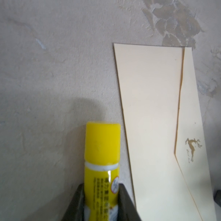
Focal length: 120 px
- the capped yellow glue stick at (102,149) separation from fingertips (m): 0.029
